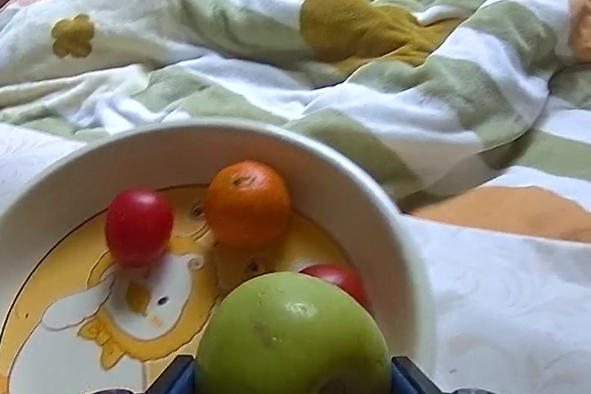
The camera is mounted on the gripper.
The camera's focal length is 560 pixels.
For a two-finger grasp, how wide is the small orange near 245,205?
about 3.5 centimeters
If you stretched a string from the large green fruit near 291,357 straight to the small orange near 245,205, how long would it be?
about 10.8 centimeters
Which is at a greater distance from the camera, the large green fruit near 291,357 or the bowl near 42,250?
the bowl
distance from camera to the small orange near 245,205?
about 21.7 centimeters
